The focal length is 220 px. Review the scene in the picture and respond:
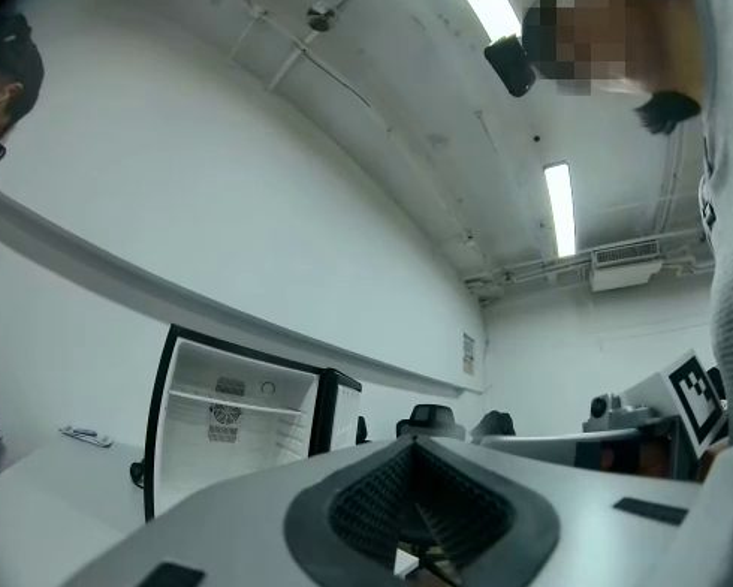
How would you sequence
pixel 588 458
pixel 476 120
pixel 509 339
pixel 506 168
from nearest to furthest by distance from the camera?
pixel 588 458
pixel 476 120
pixel 506 168
pixel 509 339

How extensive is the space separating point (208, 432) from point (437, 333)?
6.610 ft

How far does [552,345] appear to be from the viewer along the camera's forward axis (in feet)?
7.49

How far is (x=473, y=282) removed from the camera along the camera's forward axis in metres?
2.93

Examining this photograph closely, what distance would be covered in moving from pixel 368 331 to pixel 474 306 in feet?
7.04

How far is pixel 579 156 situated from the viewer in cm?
137.3

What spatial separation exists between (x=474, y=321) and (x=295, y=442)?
2919mm

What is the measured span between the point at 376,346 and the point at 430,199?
151.5 cm

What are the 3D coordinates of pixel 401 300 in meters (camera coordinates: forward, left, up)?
(1.895, -0.294, -0.054)

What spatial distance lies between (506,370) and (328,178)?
305.2cm

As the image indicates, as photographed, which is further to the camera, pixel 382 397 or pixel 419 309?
pixel 419 309

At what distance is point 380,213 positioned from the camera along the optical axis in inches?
79.28

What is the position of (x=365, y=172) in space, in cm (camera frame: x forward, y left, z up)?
(201.5, 3.2, 110.9)

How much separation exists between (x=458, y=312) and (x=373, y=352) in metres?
1.54

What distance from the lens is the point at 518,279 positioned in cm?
257.7

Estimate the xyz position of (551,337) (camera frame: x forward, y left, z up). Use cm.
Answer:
(234.5, -243.2, -53.0)

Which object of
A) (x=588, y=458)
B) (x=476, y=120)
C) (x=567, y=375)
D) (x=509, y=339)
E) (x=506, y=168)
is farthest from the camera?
(x=509, y=339)

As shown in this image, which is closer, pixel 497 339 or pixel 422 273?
pixel 422 273

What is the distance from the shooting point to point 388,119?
5.645 ft

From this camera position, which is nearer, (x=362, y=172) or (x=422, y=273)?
(x=362, y=172)

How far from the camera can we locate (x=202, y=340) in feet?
1.49

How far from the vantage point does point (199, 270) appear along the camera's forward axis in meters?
0.98

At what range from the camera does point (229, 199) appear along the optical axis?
115.2 centimetres
